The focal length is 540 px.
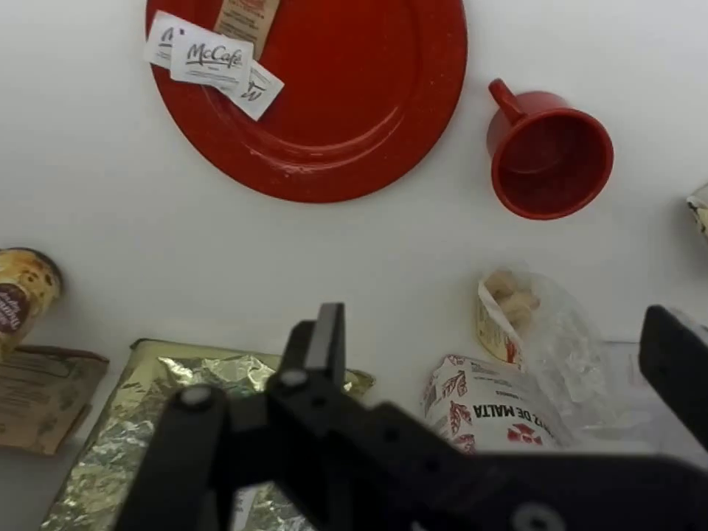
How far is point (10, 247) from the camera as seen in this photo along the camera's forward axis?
58.8 centimetres

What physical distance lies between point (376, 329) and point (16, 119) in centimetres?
39.8

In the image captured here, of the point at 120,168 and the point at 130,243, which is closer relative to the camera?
the point at 120,168

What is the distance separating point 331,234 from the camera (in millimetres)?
546

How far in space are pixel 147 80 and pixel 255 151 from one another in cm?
10.7

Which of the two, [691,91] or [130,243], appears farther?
[130,243]

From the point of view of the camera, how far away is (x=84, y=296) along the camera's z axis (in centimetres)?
61.3

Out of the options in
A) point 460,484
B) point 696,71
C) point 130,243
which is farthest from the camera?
point 130,243

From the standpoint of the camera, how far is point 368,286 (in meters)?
0.575

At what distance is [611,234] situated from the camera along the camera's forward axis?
1.702ft

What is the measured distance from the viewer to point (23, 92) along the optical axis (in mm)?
500

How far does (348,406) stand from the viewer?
103 mm

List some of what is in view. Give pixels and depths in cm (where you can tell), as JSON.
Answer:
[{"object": "clear bag", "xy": [573, 338]}, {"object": "brown sachet", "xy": [247, 23], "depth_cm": 44.6}, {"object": "red mug", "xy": [550, 166], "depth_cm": 48.7}, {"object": "red plate", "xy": [366, 88], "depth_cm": 46.6}]

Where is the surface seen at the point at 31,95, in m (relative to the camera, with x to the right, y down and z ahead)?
(-0.284, -0.150, 0.500)

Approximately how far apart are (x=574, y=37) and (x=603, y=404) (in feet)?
1.135

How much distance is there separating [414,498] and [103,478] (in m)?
0.513

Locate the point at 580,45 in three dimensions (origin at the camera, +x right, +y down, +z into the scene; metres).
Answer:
(0.187, -0.181, 0.435)

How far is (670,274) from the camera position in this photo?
0.536 meters
